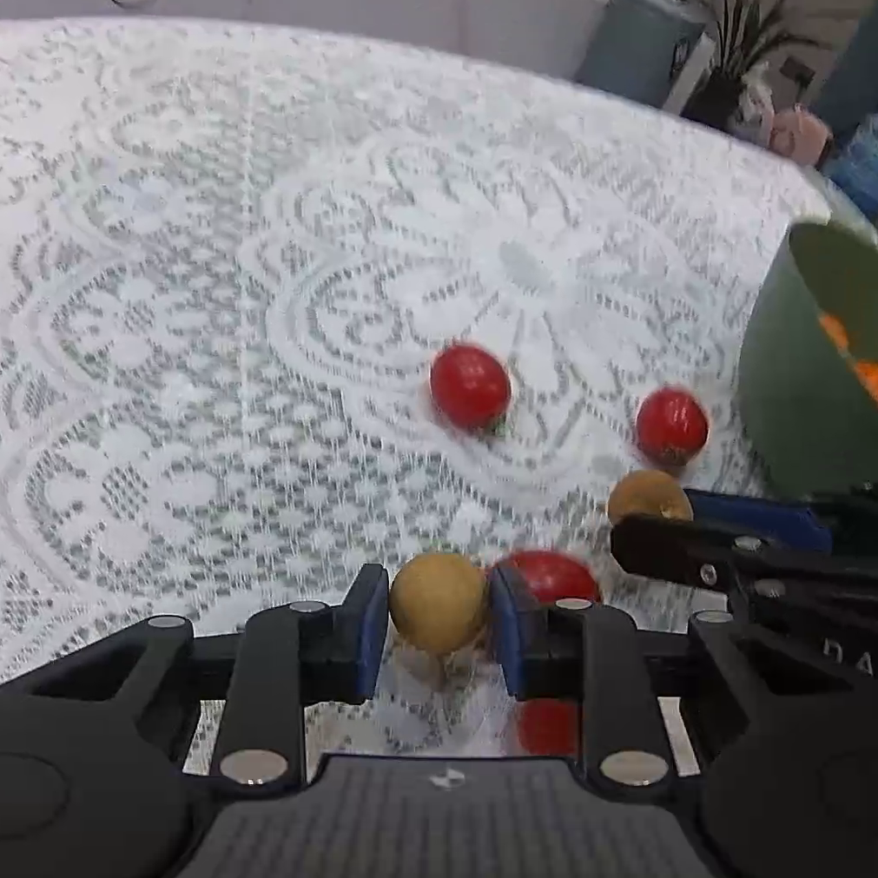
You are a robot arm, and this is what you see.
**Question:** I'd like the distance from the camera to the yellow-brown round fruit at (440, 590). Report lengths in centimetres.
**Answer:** Around 14.4 cm.

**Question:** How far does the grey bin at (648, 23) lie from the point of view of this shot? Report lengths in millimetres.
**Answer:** Around 1312 mm.

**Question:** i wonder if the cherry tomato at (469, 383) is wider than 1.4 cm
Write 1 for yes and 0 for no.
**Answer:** 1

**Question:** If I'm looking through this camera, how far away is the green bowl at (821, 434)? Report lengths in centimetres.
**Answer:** Around 21.8 cm.

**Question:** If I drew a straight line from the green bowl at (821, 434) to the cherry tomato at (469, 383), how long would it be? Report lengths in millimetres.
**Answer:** Around 137 mm.

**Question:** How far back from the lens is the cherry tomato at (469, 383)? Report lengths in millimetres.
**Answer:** Around 221 mm.

